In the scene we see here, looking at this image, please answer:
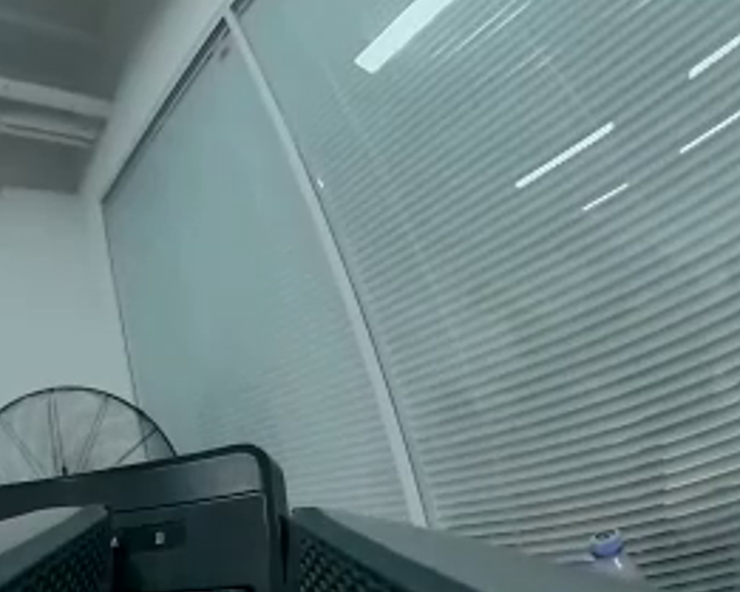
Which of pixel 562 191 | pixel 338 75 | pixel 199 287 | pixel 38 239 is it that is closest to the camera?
pixel 562 191

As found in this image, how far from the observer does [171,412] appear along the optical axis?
110.3cm

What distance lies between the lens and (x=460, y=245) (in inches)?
26.25

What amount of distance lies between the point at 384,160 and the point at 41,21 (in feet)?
5.618

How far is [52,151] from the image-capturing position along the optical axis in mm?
1387

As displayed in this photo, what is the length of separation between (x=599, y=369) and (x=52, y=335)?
1.477 metres

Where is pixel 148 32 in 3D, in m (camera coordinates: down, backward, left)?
(-0.810, -1.036, 0.607)

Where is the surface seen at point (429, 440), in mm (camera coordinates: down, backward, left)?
(232, -710, -103)

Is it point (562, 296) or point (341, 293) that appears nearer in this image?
point (562, 296)

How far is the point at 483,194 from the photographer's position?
0.642 m

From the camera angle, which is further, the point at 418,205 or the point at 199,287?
the point at 199,287

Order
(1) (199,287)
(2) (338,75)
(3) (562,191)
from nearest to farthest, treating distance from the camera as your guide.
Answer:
(3) (562,191) → (2) (338,75) → (1) (199,287)

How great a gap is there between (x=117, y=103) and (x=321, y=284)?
981 millimetres

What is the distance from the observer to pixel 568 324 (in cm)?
59.5

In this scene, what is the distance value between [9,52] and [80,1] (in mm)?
406

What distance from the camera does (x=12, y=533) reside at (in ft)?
0.203

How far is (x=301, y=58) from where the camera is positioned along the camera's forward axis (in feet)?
2.534

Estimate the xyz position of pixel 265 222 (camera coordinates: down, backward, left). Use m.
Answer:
(-0.154, -0.862, 0.210)

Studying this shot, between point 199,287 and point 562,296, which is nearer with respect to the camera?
point 562,296

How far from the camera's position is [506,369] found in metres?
0.646

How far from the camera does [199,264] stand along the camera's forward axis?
3.221 ft

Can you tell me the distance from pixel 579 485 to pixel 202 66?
1.117 metres

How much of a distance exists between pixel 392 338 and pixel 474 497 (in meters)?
0.284
